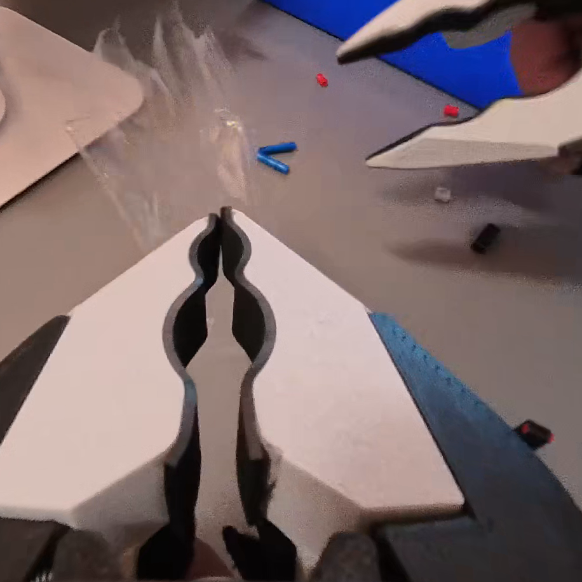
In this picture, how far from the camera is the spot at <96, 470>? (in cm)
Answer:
6.6
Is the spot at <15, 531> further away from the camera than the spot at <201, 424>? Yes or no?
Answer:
no
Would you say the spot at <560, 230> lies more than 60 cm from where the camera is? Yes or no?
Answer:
no
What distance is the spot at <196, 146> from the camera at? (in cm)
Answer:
13.7
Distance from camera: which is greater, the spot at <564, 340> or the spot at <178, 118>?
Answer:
spot at <564, 340>
